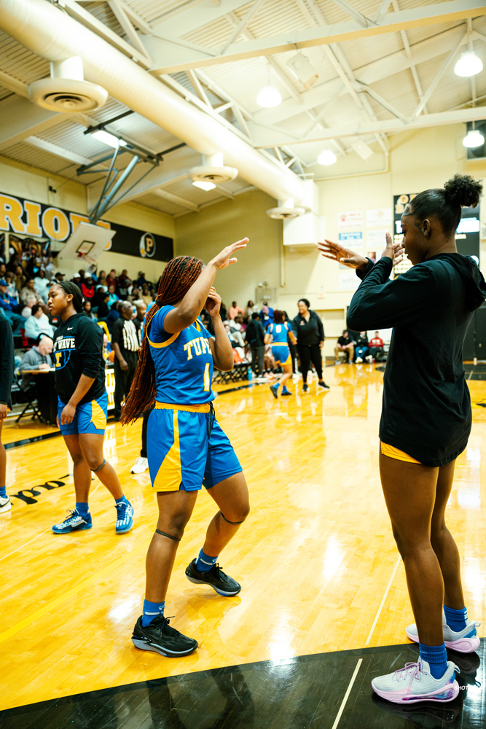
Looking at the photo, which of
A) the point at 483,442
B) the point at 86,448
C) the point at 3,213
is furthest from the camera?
the point at 3,213

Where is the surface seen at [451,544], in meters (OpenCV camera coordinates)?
(0.82, 0.71, 2.15)

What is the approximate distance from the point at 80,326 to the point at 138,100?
7.70 metres

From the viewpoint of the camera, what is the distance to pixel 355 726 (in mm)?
1871

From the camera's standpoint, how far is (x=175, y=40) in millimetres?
9477

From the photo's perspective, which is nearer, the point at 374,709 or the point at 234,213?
the point at 374,709

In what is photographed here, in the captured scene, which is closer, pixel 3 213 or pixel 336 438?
pixel 336 438

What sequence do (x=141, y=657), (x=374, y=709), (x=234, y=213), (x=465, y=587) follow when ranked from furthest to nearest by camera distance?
(x=234, y=213)
(x=465, y=587)
(x=141, y=657)
(x=374, y=709)

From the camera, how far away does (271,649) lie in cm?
235

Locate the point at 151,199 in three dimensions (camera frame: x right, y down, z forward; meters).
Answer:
(-3.20, -5.80, 19.27)

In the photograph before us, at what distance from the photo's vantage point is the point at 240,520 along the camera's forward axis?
2.62m

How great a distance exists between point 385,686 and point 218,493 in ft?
3.36

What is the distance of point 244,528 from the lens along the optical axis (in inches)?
151

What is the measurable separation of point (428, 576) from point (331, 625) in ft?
2.69

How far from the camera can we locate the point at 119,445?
22.2ft

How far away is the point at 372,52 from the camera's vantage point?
1371cm

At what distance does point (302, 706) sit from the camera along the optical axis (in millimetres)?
1990

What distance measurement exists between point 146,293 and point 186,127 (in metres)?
6.86

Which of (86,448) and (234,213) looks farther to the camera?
(234,213)

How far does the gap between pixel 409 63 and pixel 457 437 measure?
15.1m

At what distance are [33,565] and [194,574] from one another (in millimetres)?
1140

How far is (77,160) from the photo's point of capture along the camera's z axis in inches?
571

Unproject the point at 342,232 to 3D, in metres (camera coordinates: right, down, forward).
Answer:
(3.77, -5.03, 20.83)
